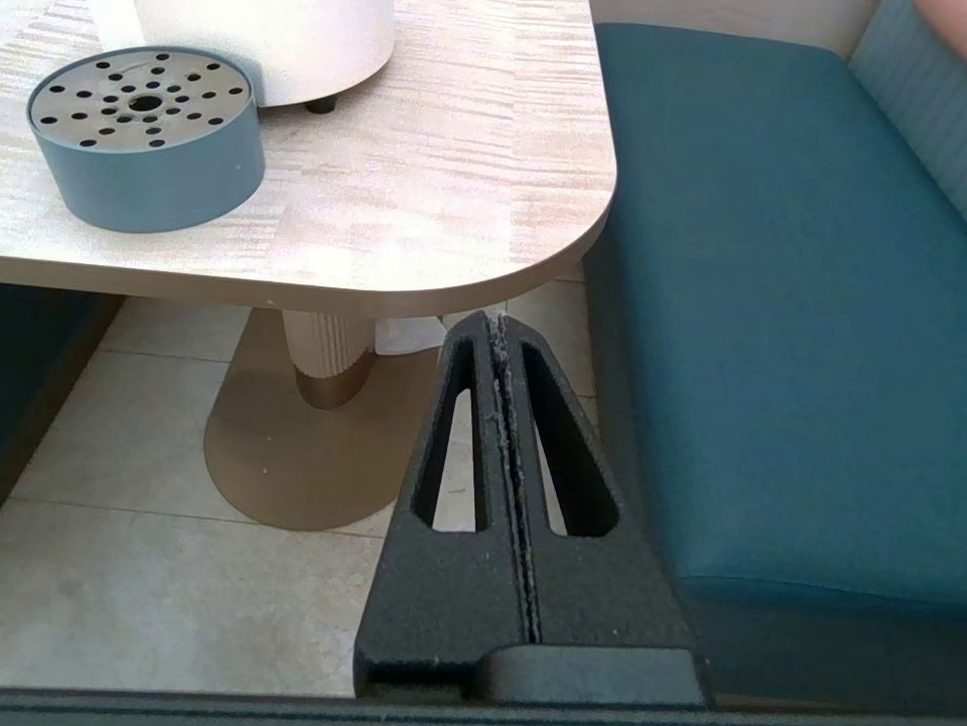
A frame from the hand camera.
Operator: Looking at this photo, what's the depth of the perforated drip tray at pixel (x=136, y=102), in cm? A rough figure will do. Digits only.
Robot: 37
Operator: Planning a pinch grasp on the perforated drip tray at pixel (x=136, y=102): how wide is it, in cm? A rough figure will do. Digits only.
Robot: 11
